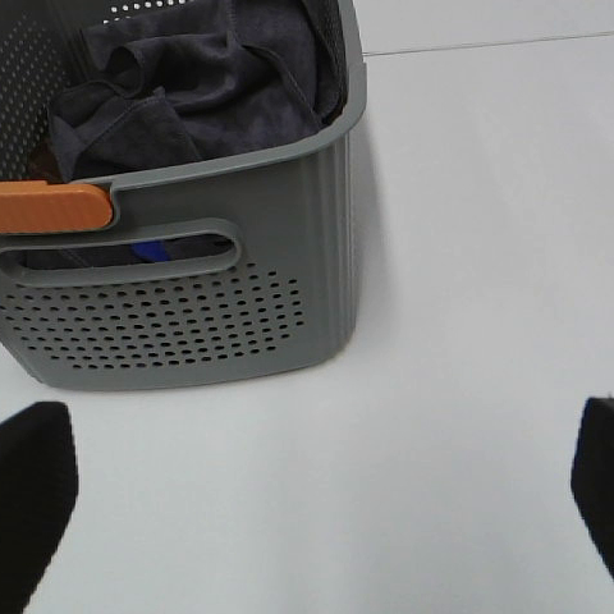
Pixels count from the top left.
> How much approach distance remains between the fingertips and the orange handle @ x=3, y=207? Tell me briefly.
About 17.2 cm, forward only.
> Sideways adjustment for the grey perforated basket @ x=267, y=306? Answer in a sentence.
That's 3.0 cm left.
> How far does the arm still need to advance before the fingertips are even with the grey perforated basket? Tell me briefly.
23.4 cm in the pointing direction.
